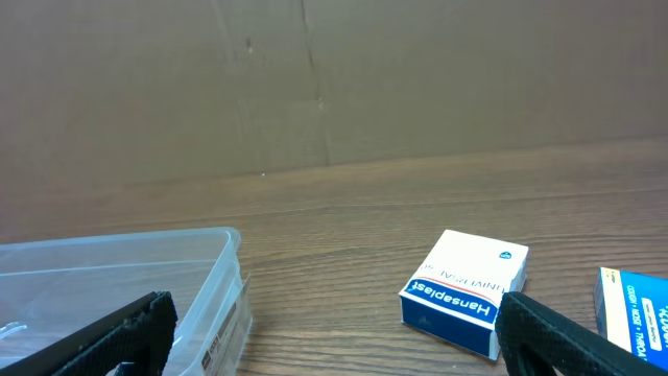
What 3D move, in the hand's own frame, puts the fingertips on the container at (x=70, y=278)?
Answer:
Left by 10.4 inches, down by 6.1 inches, forward by 7.7 inches.
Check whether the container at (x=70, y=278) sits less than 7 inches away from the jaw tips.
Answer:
Nope.
